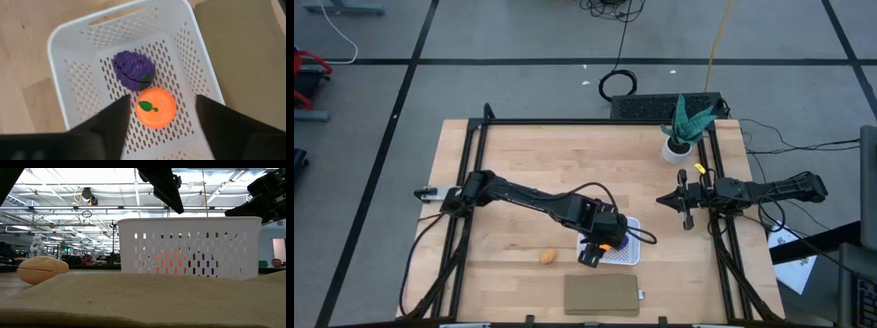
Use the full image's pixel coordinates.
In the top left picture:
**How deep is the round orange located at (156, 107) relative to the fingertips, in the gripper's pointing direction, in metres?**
0.062 m

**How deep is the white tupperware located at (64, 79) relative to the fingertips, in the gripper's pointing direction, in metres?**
0.049 m

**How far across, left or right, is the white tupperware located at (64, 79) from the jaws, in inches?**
left 3.9 in

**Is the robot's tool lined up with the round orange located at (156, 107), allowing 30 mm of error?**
nope

